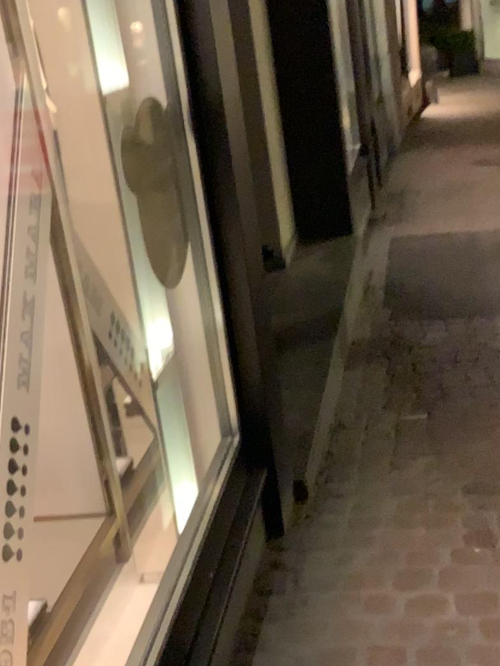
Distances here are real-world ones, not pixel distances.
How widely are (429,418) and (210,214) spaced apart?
137 centimetres

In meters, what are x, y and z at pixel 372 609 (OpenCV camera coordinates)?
(0.29, 0.64, 2.40)

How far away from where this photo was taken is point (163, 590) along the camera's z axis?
6.79 feet

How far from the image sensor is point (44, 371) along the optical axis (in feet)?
8.71

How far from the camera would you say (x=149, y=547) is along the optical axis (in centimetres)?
285

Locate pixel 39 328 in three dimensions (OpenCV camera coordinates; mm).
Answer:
(-538, -13, 2643)

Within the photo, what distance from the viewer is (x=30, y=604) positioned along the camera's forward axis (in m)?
2.12

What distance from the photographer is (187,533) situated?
2.18 m

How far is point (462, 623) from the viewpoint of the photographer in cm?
229

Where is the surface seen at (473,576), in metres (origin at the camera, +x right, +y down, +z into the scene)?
(0.54, 0.59, 2.48)

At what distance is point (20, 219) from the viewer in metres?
2.57

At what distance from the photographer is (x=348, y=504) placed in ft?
9.66

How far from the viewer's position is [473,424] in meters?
3.44
